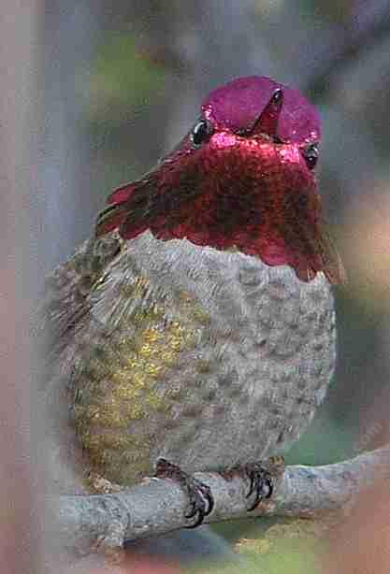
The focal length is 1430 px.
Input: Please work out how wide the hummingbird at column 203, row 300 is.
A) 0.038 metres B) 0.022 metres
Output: A)
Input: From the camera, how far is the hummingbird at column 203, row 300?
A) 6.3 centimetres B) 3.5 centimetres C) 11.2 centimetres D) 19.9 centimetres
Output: D)
